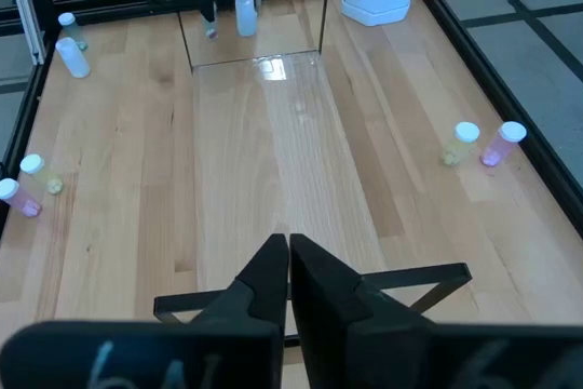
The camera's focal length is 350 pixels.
The axial distance from the jaws to the pink bottle at (9, 192) is 30.2 centimeters.
The forward offset of the small whitish bottle at (32, 166) from the gripper's fingertips along the gripper's pointing direction is 33.0 centimeters.
The off-center distance of the pink bottle at (9, 192) from the gripper centerline is 31.1 centimeters left.
Taken left-right from the claw, the small whitish bottle at (32, 166) is located 29.2 centimeters left.
